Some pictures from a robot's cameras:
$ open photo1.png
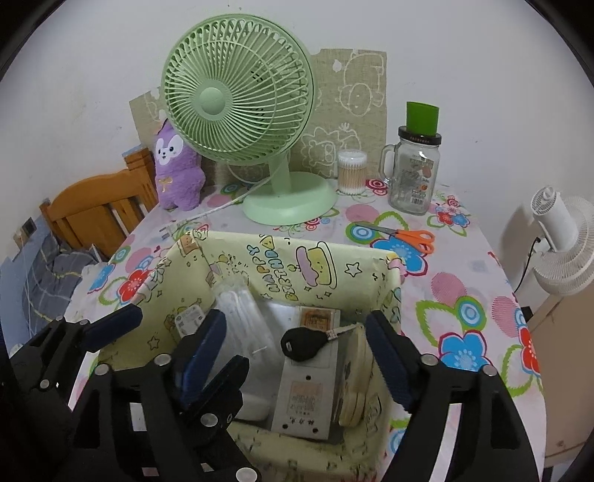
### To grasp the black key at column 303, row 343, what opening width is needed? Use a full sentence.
The black key at column 303, row 343 is roughly 3.4 centimetres across.

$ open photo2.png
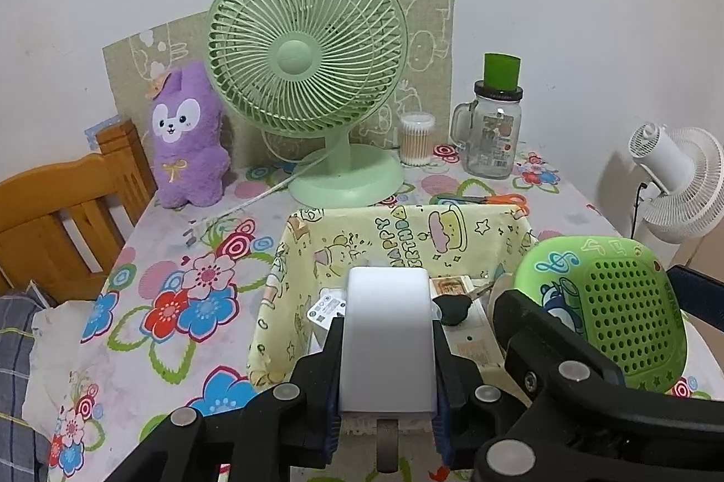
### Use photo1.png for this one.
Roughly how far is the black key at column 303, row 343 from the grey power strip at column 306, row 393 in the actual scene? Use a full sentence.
The estimated distance from the grey power strip at column 306, row 393 to the black key at column 303, row 343 is 4.3 centimetres.

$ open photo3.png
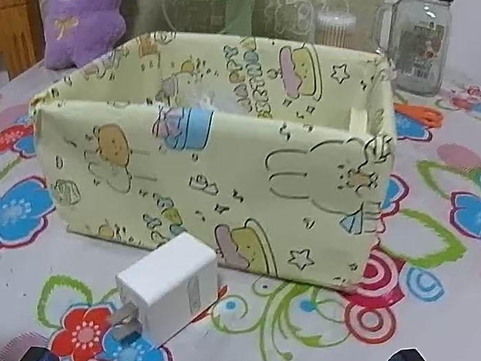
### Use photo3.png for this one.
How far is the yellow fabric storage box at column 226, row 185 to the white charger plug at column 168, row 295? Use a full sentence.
The distance of the yellow fabric storage box at column 226, row 185 from the white charger plug at column 168, row 295 is about 6.0 centimetres.

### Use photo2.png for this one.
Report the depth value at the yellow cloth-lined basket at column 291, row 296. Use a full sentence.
The distance from the camera to the yellow cloth-lined basket at column 291, row 296 is 23.8 centimetres.

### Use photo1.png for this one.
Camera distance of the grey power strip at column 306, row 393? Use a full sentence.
The grey power strip at column 306, row 393 lies at roughly 15.4 centimetres from the camera.

